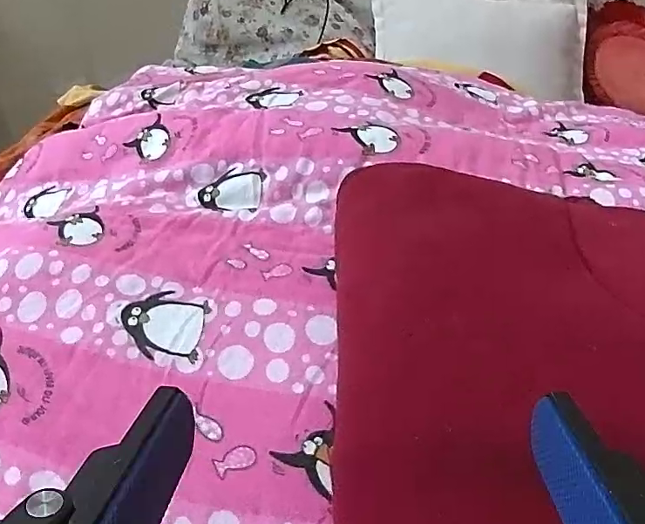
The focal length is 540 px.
Operator: What's the distance to the dark red garment at pixel (509, 394) from the camera position? (in cm) Tell me briefly.
Robot: 18cm from the camera.
Operator: Which is nearest the camera out of the white pillow at pixel (478, 31) and the pink penguin quilt at pixel (108, 306)? Tell me briefly.
Robot: The pink penguin quilt is closer to the camera.
Operator: Please report the distance between the lens and point (636, 245). (in cm) Tell me briefly.
Robot: Roughly 24cm from the viewpoint.
Operator: Distance to point (210, 60) exceeds distance to point (625, 338) by how much? (in cm) Tell me briefly.
Robot: 85cm behind.
Operator: please estimate depth for point (382, 177)
(in cm) Tell me briefly.
Robot: The depth is 31cm.
Operator: How far into the scene is point (10, 198), counting from the camera? (in cm) Tell me briefly.
Robot: Estimated at 46cm.
Operator: How far does the camera sit from point (267, 30)? (in cm) Tell me briefly.
Robot: 98cm.
